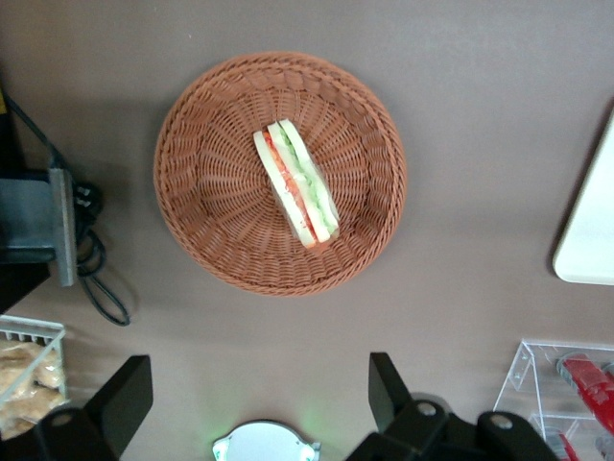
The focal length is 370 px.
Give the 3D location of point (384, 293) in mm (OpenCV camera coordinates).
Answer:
(111, 86, 555)

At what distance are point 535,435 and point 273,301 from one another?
48.4 centimetres

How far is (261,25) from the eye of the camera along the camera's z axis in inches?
16.09

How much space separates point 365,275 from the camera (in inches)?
21.33

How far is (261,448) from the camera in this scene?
64.0cm

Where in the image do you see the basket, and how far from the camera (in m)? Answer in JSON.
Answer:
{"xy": [212, 221], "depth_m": 0.497}

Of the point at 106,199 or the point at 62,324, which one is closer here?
the point at 106,199

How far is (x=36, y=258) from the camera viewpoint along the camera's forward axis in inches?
18.38

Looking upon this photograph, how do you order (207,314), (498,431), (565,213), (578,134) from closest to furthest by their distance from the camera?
1. (498,431)
2. (578,134)
3. (565,213)
4. (207,314)

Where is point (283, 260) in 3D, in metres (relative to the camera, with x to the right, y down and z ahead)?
(-0.036, 0.035, 0.515)

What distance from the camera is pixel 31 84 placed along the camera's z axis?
0.439 metres

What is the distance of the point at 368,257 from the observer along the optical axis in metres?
0.467

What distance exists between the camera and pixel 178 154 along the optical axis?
434mm

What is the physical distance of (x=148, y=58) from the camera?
0.425 m

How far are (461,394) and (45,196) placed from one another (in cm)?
68.9

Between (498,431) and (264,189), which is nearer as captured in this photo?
(498,431)

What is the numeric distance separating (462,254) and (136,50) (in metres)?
0.489

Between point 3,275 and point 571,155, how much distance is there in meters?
0.719
